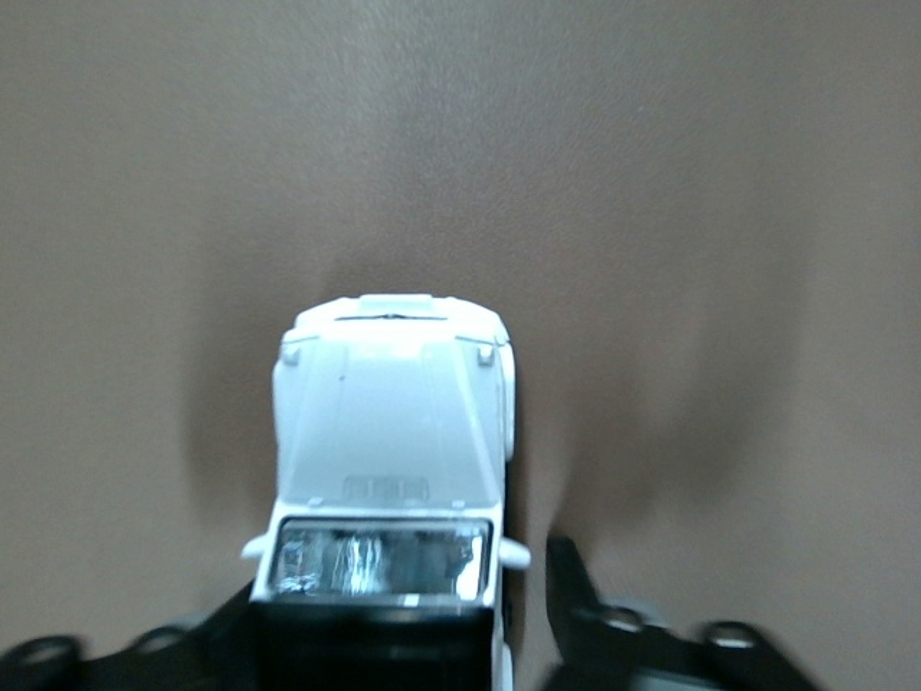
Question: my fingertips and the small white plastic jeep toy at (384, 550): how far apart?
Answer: 6.2 centimetres

